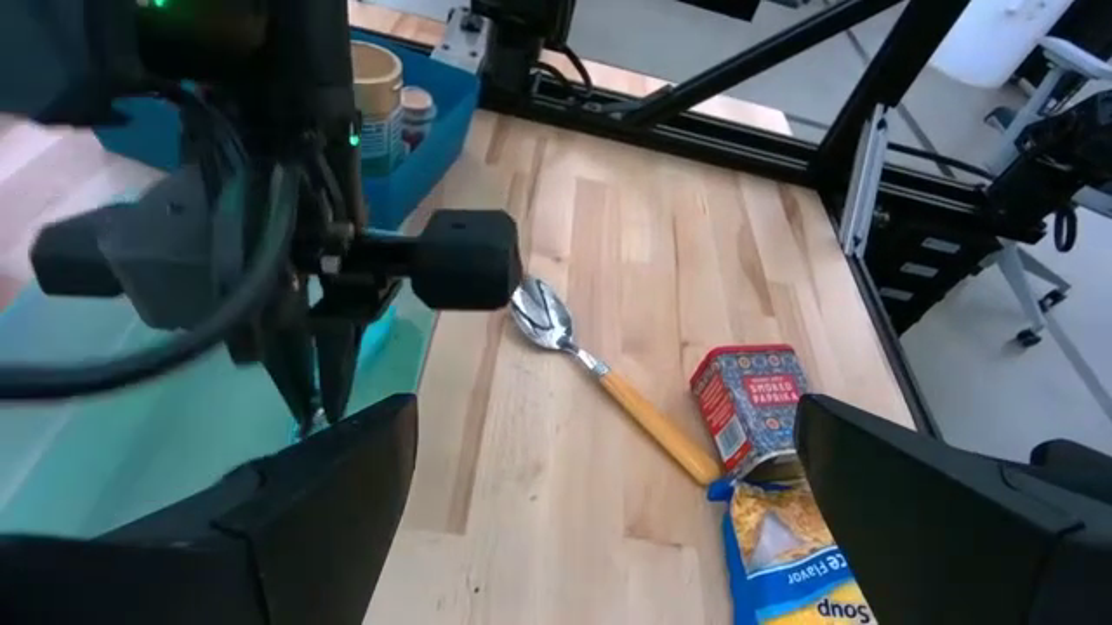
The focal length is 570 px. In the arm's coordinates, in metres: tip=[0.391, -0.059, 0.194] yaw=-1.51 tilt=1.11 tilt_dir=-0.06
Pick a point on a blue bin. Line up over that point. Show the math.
Blue bin: pixel (145, 139)
Where the gripper would land: below the picture
Gap right in the picture ~ -0.273 m
Gap up in the picture ~ 0.303 m
Picture right, in the arm's axes = (cos(yaw), sin(yaw)) = (cos(-1.51), sin(-1.51)) = (0.061, -0.998)
Picture up, in the arm's axes = (-sin(yaw), cos(yaw)) = (0.998, 0.061)
Move = gap right * picture right + gap up * picture up = -0.273 * (0.061, -0.998) + 0.303 * (0.998, 0.061) = (0.286, 0.291) m
Target = tip + move = (0.391, -0.059) + (0.286, 0.291) = (0.677, 0.232) m
Length of the move = sqrt(0.286**2 + 0.291**2) = 0.408 m
Lined up before moving (within 0.02 m)? 0.408 >= 0.02, so no
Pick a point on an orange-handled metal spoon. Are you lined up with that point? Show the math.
Orange-handled metal spoon: pixel (539, 311)
Where the gripper would land: below the picture
Gap right in the picture ~ 0.018 m
Gap up in the picture ~ 0.207 m
Picture right, in the arm's axes = (cos(yaw), sin(yaw)) = (cos(-1.51), sin(-1.51)) = (0.061, -0.998)
Picture up, in the arm's axes = (-sin(yaw), cos(yaw)) = (0.998, 0.061)
Move = gap right * picture right + gap up * picture up = 0.018 * (0.061, -0.998) + 0.207 * (0.998, 0.061) = (0.208, -0.005) m
Target = tip + move = (0.391, -0.059) + (0.208, -0.005) = (0.599, -0.064) m
Length of the move = sqrt(0.208**2 + (-0.005)**2) = 0.208 m
Lined up (within 0.02 m)? 0.208 >= 0.02, so no
